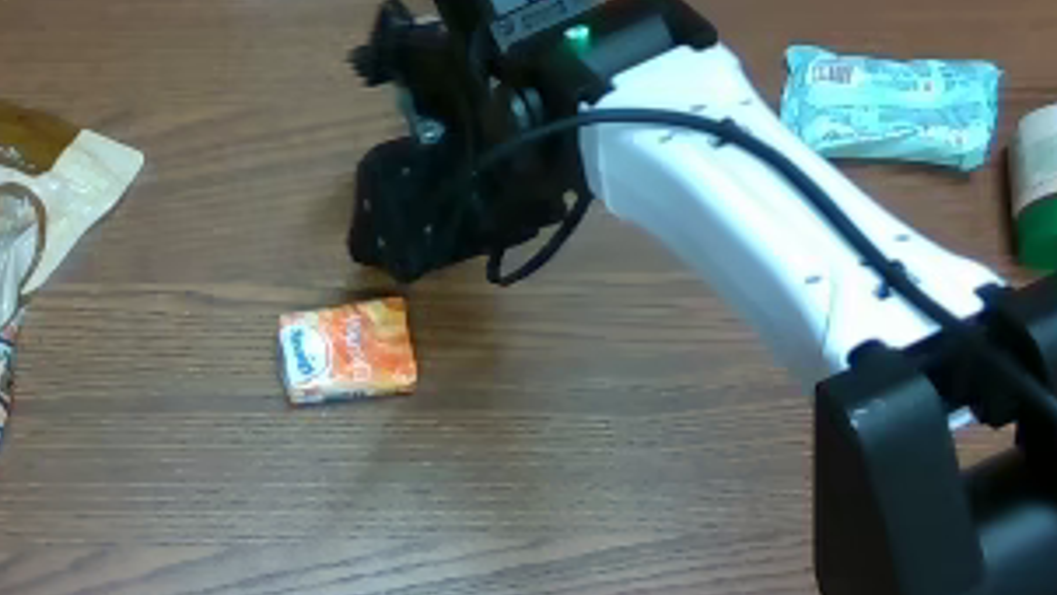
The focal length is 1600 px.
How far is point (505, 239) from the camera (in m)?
0.81
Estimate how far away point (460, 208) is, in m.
0.79
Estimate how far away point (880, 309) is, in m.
0.51
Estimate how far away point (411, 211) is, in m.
0.80
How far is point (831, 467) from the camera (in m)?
0.51
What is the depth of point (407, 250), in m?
0.79
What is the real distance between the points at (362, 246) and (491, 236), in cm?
9.4
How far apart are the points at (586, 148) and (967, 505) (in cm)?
21.3
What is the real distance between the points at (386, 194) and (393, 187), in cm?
0.5
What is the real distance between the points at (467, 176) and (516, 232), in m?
0.06
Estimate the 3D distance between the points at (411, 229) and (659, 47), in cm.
19.5
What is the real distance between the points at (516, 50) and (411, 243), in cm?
15.5
